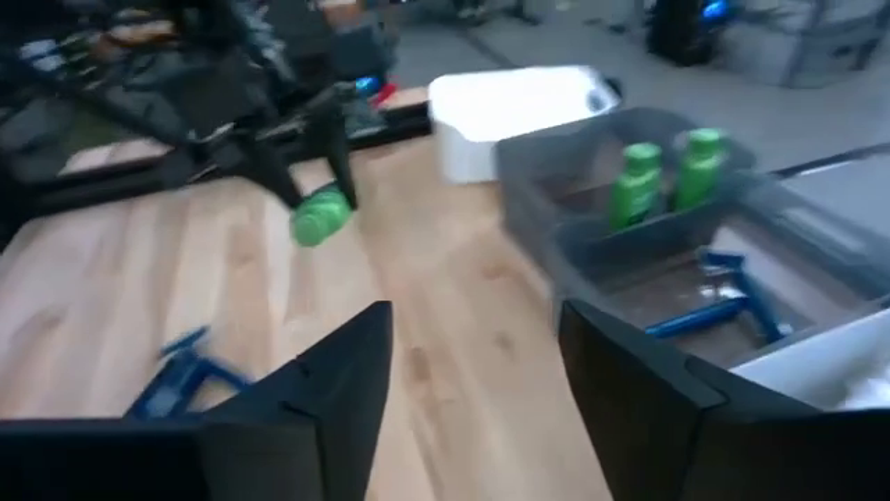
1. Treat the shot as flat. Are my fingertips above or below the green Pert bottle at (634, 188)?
In the shot, the fingertips are below the green Pert bottle at (634, 188).
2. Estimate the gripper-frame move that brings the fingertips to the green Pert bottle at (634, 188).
It's 142 mm to the right, 27 mm down and 261 mm forward in the gripper's frame.
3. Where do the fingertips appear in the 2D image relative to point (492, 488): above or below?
In the 2D image, the fingertips are above point (492, 488).
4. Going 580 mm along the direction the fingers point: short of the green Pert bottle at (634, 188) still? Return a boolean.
false
